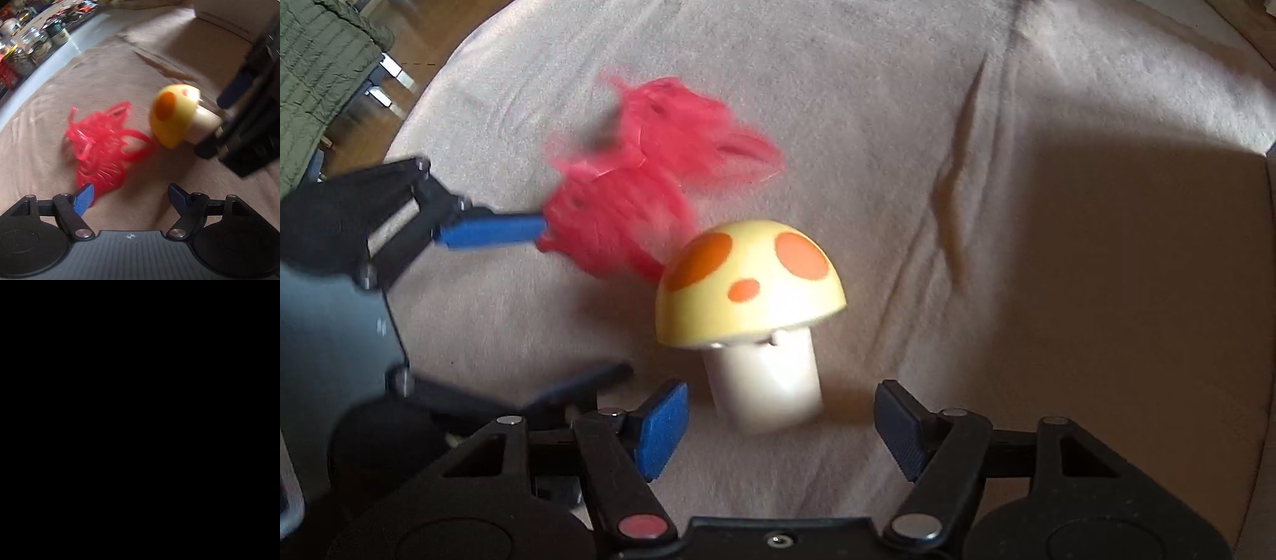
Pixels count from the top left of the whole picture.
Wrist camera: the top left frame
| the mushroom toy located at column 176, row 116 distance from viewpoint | 4.9 inches |
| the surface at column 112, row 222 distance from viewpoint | 6.2 inches |
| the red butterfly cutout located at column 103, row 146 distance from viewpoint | 7.6 inches |
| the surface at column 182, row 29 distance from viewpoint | 10.3 inches |
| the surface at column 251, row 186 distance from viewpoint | 5.1 inches |
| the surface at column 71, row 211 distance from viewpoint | 3.0 inches |
